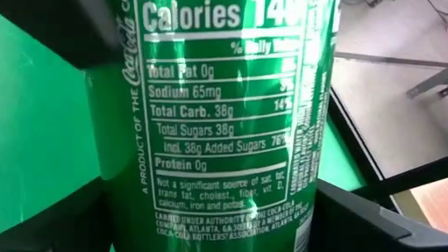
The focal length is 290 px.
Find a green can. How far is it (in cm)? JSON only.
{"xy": [208, 107], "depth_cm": 5.8}
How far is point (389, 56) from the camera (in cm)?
254.8
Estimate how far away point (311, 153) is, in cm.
7.1
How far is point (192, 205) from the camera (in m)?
0.06
